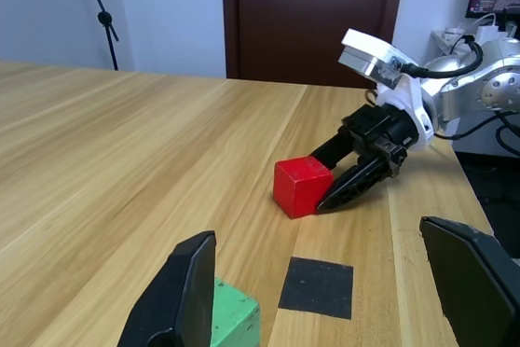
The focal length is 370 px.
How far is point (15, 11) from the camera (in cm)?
123.4
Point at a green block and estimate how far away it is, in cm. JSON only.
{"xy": [235, 312], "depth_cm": 18.9}
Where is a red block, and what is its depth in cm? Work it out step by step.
Location: (302, 178)
Opposite edges: (273, 192), (333, 180)
Span in the image = √((333 − 273)² + (192 − 180)²) = 61 px
Physical span ≈ 5.8 cm
Depth = focal length × physical span ÷ span in the image = 370 × 5.8 ÷ 61 = 35.2 cm
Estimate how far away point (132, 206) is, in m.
0.341
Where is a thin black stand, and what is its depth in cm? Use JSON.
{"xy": [104, 19], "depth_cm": 154.0}
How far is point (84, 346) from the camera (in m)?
0.212
